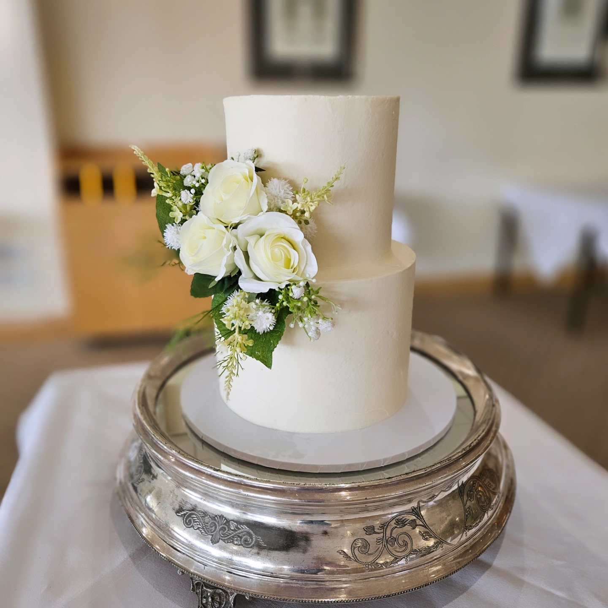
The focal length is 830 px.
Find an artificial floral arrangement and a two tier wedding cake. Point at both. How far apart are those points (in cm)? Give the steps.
Artificial floral arrangement: pixel (244, 251), depth ≈ 65.0 cm
Two tier wedding cake: pixel (299, 258), depth ≈ 63.6 cm
Gap in the image plane ≈ 4.3 cm
Depth gap = 65.0 − 63.6 = 1.4 cm
Total distance = √(gap in the image plane² + depth gap²) = √(4.3² + 1.4²) = 4.5 cm
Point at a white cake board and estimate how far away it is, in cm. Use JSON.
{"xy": [322, 447], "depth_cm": 70.4}
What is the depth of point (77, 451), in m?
0.863
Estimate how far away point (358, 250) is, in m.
0.711
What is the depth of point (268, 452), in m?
0.695
